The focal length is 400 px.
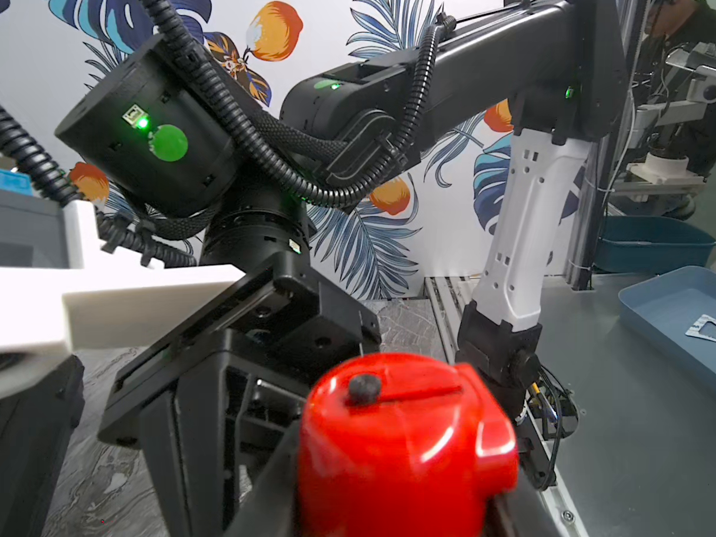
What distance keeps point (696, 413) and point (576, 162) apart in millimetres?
385

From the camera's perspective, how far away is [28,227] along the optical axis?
122mm

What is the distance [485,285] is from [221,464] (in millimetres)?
361

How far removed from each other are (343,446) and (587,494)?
1.573 ft

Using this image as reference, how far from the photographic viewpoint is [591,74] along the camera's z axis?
300 mm

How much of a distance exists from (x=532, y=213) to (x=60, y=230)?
1.192ft

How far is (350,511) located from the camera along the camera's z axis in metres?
0.07

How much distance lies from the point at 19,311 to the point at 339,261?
2.188ft

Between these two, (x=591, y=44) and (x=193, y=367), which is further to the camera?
(x=591, y=44)

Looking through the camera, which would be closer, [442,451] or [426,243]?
[442,451]

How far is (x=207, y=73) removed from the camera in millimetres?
169

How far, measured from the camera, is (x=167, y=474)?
13.4 centimetres

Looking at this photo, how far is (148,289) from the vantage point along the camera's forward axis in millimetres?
130

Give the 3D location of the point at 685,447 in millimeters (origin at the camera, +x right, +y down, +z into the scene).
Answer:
(395, 200, 459)

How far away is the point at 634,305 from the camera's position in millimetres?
643

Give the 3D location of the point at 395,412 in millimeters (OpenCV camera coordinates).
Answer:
(7, 23, 71)

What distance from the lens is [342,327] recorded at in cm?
15.8

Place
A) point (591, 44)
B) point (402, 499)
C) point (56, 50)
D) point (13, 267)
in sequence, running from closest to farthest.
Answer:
point (402, 499), point (13, 267), point (591, 44), point (56, 50)

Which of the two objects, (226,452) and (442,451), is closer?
(442,451)

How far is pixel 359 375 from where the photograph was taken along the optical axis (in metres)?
0.08

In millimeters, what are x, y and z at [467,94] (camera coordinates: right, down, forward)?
(74, -110, 249)

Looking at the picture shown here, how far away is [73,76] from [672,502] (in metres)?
0.94

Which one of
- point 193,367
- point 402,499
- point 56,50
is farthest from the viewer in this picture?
point 56,50
